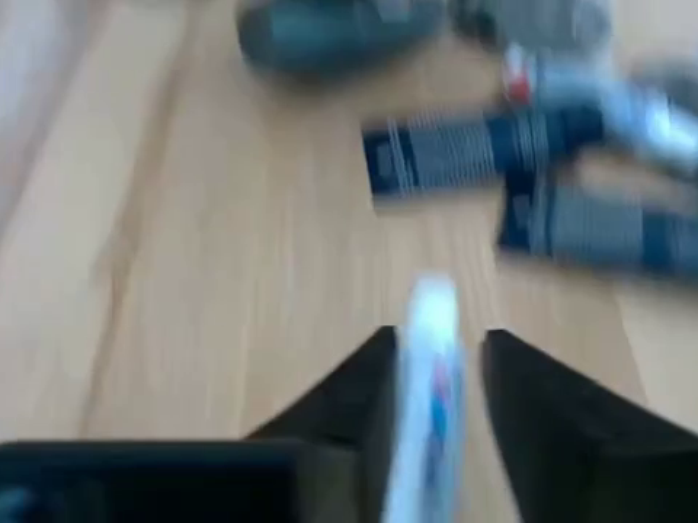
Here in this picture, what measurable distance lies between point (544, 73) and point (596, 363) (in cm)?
14.1

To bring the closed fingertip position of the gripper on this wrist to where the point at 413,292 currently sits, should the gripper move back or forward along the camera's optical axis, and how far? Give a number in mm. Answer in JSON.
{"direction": "forward", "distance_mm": 84}

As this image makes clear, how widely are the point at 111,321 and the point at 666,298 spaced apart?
225 mm

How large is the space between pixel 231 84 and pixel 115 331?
0.439ft

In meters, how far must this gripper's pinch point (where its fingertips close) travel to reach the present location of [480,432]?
0.075

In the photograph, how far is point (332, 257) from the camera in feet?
0.651

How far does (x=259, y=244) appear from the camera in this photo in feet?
0.657

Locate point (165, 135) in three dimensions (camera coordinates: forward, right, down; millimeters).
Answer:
(227, -84, -58)

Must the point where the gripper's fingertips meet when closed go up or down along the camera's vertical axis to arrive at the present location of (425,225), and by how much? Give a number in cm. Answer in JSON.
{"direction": "up", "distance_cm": 3.5}

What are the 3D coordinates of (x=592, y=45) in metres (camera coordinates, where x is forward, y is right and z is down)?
(0.270, 0.145, -0.129)

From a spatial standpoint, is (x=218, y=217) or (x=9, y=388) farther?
(x=218, y=217)

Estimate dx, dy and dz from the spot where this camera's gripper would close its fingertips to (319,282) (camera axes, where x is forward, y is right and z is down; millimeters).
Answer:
(85, -32, -11)

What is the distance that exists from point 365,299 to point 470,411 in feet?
0.190

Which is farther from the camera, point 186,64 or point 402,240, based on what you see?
point 186,64

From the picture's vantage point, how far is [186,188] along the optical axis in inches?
8.35

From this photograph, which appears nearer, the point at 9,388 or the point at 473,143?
the point at 9,388

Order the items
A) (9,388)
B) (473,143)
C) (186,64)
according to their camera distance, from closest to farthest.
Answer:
(9,388) < (473,143) < (186,64)

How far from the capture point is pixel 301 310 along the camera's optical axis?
0.611ft

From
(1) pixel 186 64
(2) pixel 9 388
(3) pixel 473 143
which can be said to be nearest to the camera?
(2) pixel 9 388

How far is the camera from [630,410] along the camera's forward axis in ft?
0.207

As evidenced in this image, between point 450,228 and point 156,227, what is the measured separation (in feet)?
0.405

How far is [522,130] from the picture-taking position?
200 mm

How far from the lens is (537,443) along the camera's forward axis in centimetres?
7.3

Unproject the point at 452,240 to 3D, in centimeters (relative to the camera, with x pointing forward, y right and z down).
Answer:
(20.5, 4.6, -0.9)

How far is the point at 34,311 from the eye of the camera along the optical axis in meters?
0.183

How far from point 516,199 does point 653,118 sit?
0.256ft

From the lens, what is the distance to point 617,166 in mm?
231
